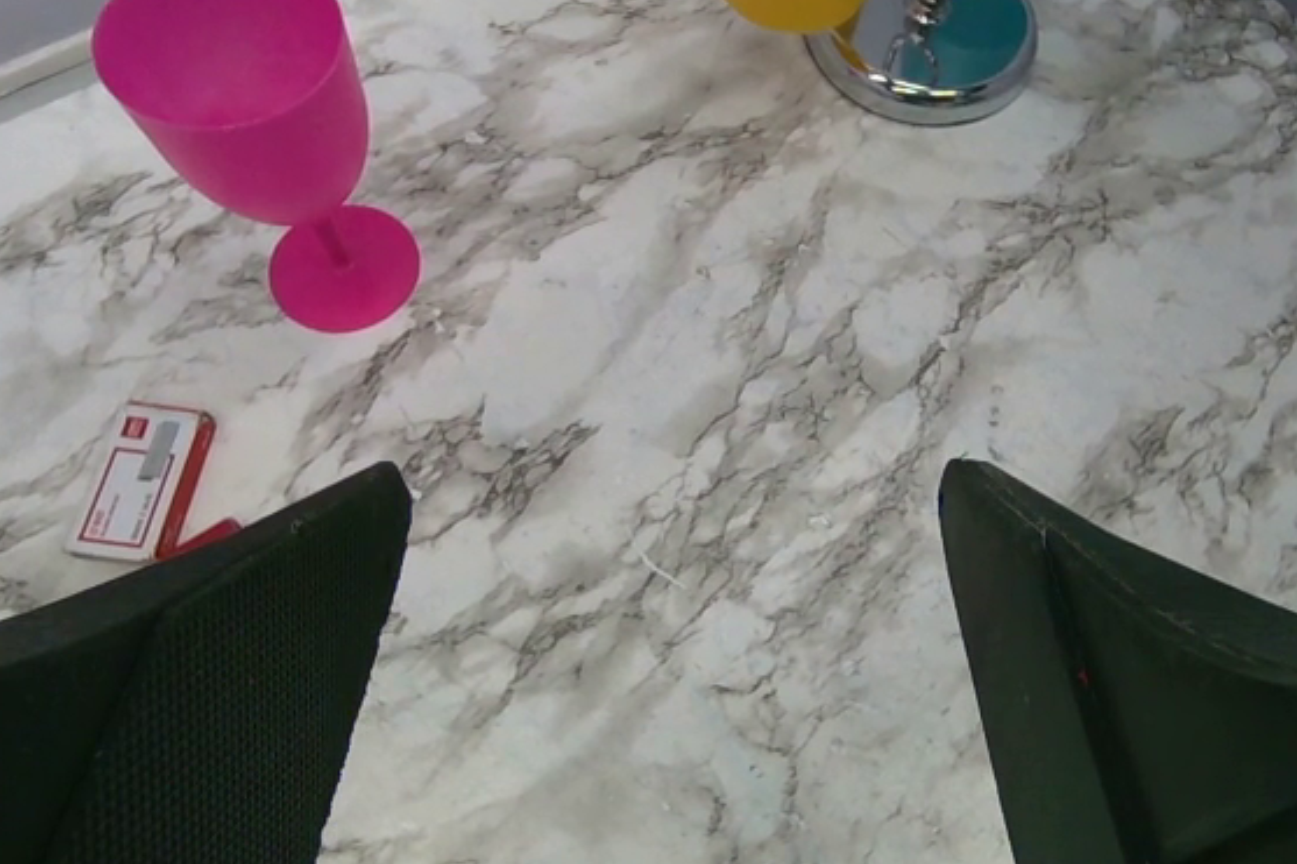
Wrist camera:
The width of the small red-and-white box is 4.0 centimetres.
Lengthwise, the small red-and-white box comes in at around 6.8 centimetres.
The small red-and-white box sits 40.5 centimetres from the camera.
